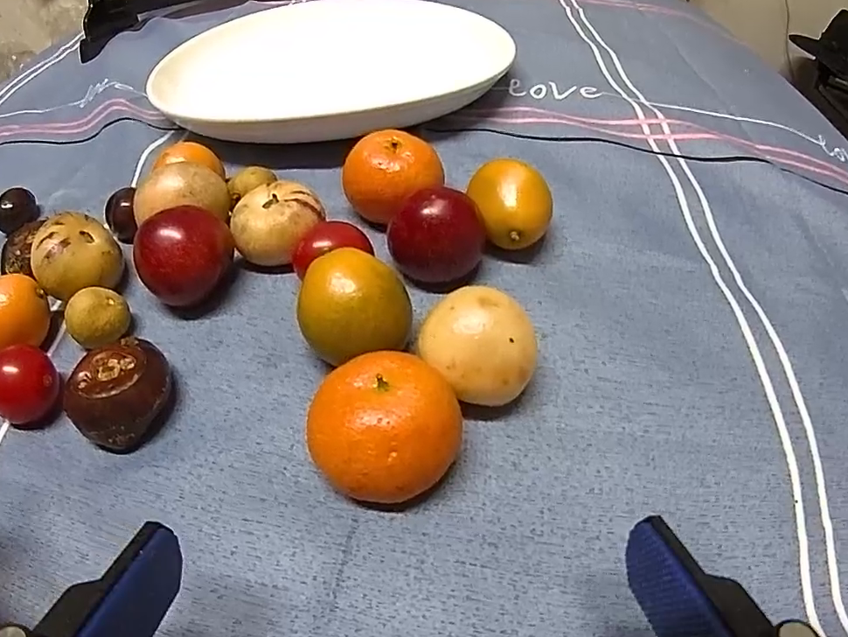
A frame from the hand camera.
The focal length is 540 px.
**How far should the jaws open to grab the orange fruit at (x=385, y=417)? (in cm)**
4.3 cm

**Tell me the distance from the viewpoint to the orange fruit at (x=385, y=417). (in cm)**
Roughly 13.8 cm.

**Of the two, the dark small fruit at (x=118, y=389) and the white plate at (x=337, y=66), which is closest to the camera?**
That's the dark small fruit.

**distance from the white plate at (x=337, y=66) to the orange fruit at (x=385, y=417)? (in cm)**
Close to 32.5 cm.

